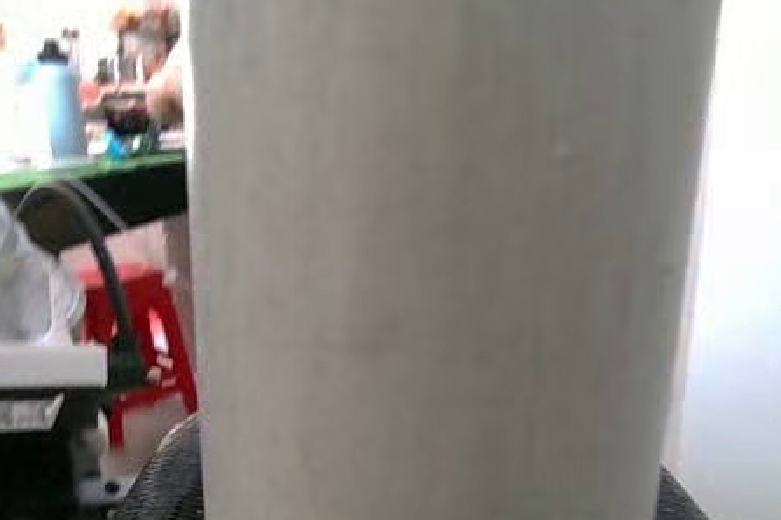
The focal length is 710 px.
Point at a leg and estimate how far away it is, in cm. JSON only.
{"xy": [453, 327], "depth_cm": 4.9}
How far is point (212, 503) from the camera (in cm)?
5.7
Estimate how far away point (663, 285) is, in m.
0.053
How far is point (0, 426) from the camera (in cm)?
19.4
